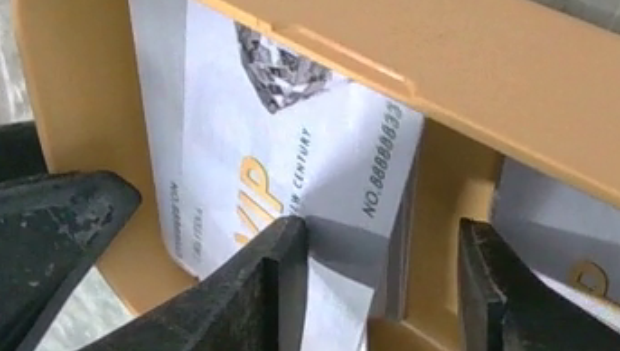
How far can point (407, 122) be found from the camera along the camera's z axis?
125mm

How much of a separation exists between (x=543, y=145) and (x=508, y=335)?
0.02m

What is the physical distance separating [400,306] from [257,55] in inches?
2.36

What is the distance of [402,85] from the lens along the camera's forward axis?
0.326ft

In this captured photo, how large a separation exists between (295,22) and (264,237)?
0.128ft

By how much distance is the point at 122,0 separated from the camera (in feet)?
0.57

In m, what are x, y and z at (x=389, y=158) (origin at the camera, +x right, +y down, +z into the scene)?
(0.014, -0.003, 0.131)

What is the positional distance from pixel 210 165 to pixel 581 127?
0.10 meters

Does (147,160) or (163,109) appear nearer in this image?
(163,109)

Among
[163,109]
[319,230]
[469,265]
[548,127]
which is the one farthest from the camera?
[163,109]

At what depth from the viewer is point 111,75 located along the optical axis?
0.19m

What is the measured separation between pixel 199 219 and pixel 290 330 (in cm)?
6.3

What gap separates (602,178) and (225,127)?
91mm

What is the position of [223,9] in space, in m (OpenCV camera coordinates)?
(-0.013, -0.025, 0.118)

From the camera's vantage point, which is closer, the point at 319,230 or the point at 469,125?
the point at 469,125

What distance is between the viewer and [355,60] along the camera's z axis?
0.10 meters

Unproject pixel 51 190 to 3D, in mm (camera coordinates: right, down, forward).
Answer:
(-58, 3, 187)

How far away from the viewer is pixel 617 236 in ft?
0.42

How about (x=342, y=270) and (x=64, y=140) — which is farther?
(x=64, y=140)

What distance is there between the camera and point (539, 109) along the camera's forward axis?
0.10 meters

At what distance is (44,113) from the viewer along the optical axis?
18.7cm

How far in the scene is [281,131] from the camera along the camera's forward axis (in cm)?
14.7

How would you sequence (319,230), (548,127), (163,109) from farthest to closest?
(163,109), (319,230), (548,127)
